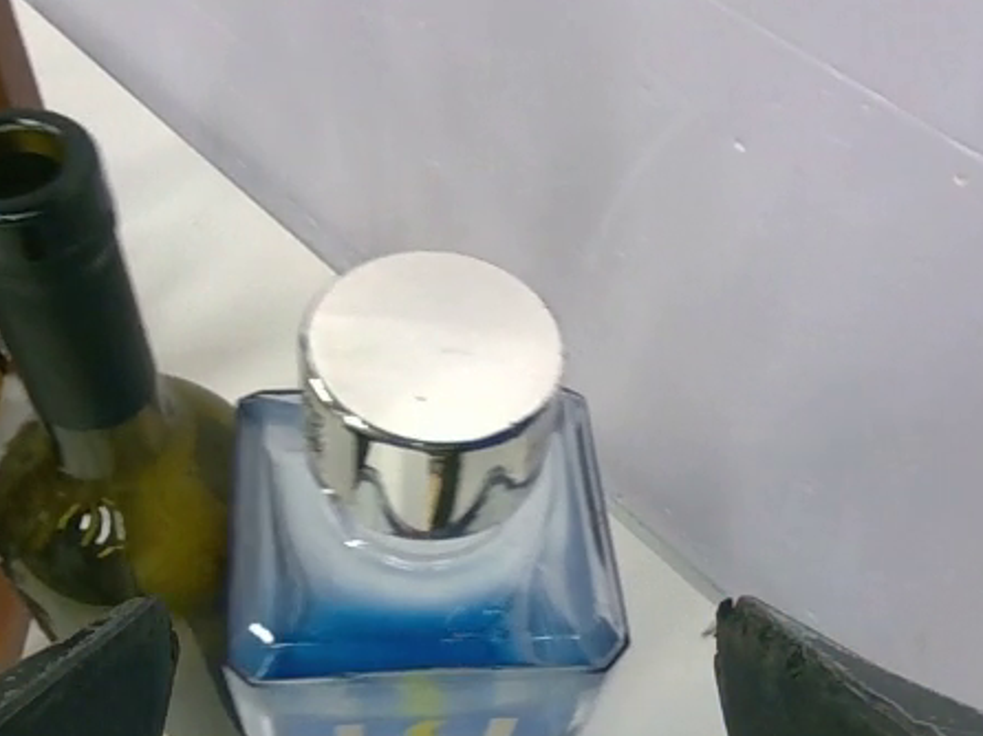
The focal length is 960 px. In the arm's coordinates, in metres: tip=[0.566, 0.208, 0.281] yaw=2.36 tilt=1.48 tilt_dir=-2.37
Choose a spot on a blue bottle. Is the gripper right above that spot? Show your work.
Blue bottle: pixel (426, 604)
Spot straight below the gripper: (441, 615)
Offset right in the picture ≈ -0.004 m
Offset up in the picture ≈ -0.005 m
Picture right, in the arm's axes = (cos(yaw), sin(yaw)) = (cos(2.36), sin(2.36)) = (-0.710, 0.704)
Picture up, in the arm's axes = (-sin(yaw), cos(yaw)) = (-0.704, -0.710)
Move = offset right × picture right + offset up × picture up = -0.004 × (-0.710, 0.704) + (-0.005) × (-0.704, -0.710) = (0.006, 0.001) m
New position = tip + move = (0.566, 0.208) + (0.006, 0.001) = (0.572, 0.209) m
Length of the move = √(0.006² + 0.001²) = 0.006 m
Lined up (within 0.02 m)? 0.006 < 0.02, so yes
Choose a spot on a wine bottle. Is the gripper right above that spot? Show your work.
Wine bottle: pixel (109, 488)
Spot straight below the gripper: (441, 615)
Offset right in the picture ≈ -0.071 m
Offset up in the picture ≈ 0.056 m
Picture right, in the arm's axes = (cos(yaw), sin(yaw)) = (cos(2.36), sin(2.36)) = (-0.710, 0.704)
Picture up, in the arm's axes = (-sin(yaw), cos(yaw)) = (-0.704, -0.710)
Move = offset right × picture right + offset up × picture up = -0.071 × (-0.710, 0.704) + 0.056 × (-0.704, -0.710) = (0.011, -0.090) m
New position = tip + move = (0.566, 0.208) + (0.011, -0.090) = (0.577, 0.118) m
Length of the move = √(0.011² + (-0.090)²) = 0.091 m
Lined up (within 0.02 m)? 0.091 ≥ 0.02, so no
